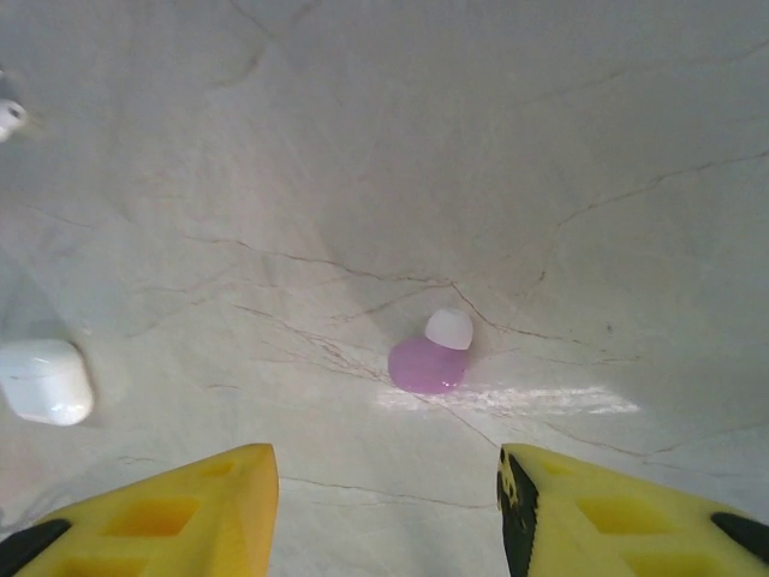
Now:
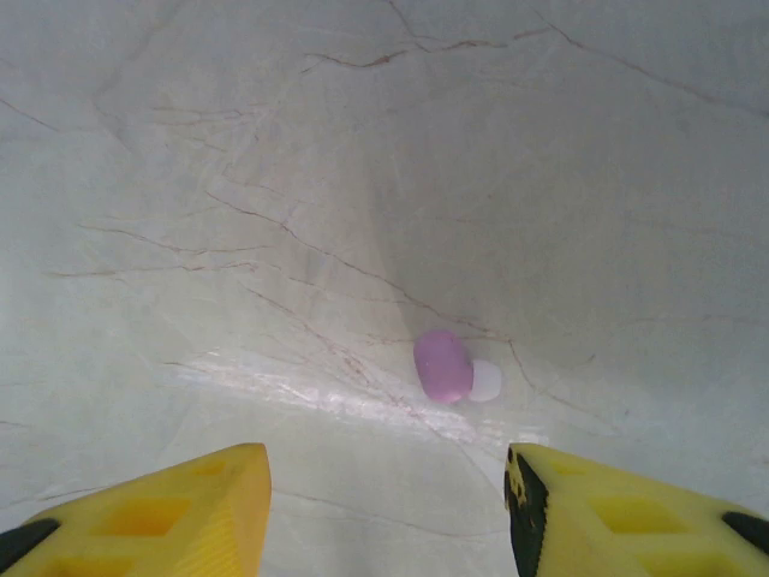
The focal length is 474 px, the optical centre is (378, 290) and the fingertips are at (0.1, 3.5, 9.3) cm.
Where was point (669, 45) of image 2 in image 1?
out of view
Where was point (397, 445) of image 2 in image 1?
[393, 419]
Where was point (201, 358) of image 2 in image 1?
[229, 376]
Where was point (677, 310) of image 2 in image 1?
[617, 184]
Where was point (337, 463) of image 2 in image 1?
[352, 448]
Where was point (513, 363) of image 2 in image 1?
[465, 306]
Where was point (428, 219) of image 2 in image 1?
[335, 189]
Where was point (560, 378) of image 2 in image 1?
[518, 308]
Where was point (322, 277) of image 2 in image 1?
[280, 276]
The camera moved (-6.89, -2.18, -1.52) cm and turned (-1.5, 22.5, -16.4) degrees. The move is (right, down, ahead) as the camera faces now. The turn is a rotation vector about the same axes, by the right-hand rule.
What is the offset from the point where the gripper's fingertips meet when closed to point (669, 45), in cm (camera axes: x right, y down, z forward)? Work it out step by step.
Same point in image 1: out of view, so can't triangulate
Depth by eye ≈ 12.0 cm
Right of the camera ≈ 7.5 cm
Down from the camera ≈ -6.3 cm
From the fingertips = (right, down, depth) - fingertips = (7.5, -6.3, 12.0) - (0.1, 3.5, 9.3) = (7.4, -9.8, 2.7) cm
If I closed now, would that point be between the fingertips? no
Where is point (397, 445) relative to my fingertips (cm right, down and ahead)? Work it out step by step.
Same point in image 1: (393, 419)
Lens distortion: small
With the camera's turn undone = (393, 419) rotated by (1.5, -22.5, 16.4) degrees = (162, 387)
Parallax in x = 162 - 397 = -235 px
Pixels from centre = 162 - 378 = -216 px
Depth = (focal length · move right - pixels from centre · move ahead) / parallax = (474 · (-6.89) - (-216) · (-1.52)) / (-235) = (-3265.86 - 328.32) / (-235) = -3594.18 / (-235) = 15.3 cm
Right of the camera = (x - centre x) · depth / focal length = (397 - 378) · 15.3 / 474 = 0.6 cm
Down from the camera = (y - centre y) · depth / focal length = (445 - 290) · 15.3 / 474 = 5.0 cm
From the fingertips = (right, down, depth) - fingertips = (0.6, 5.0, 15.3) - (0.1, 3.5, 9.3) = (0.5, 1.5, 6.0) cm
If I closed now, would that point be between the fingertips? no
